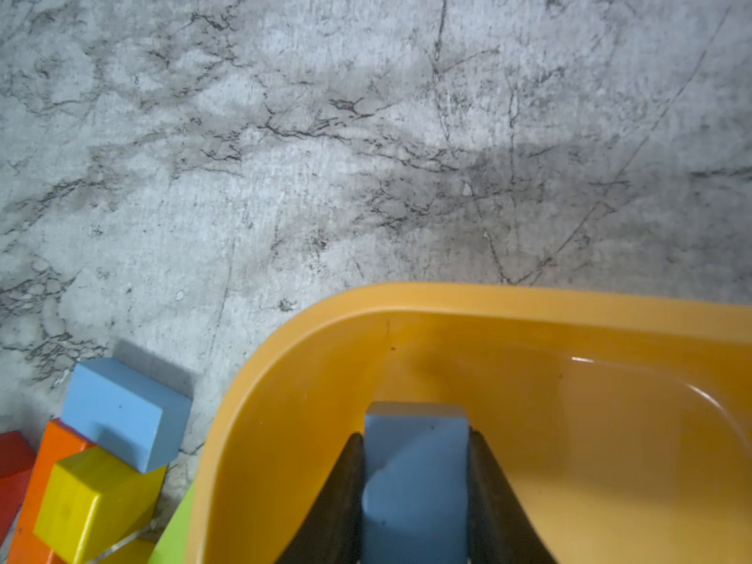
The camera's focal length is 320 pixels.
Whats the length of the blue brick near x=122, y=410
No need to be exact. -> 0.06 m
